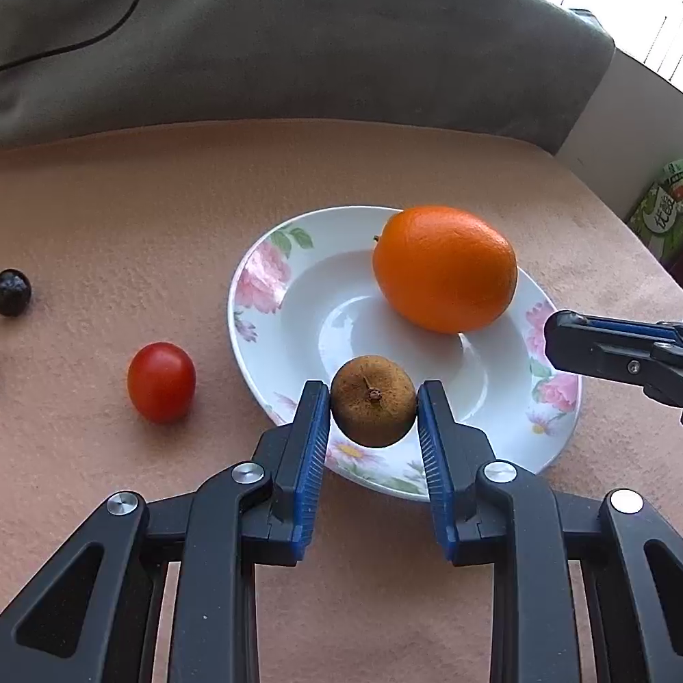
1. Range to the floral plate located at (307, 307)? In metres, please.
0.212 metres
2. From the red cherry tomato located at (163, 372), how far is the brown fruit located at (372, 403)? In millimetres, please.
90 millimetres
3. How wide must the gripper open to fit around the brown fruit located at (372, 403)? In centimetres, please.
2.4 centimetres
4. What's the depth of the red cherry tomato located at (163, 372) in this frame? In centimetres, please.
14.9 centimetres
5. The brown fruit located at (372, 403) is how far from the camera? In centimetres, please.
11.4 centimetres
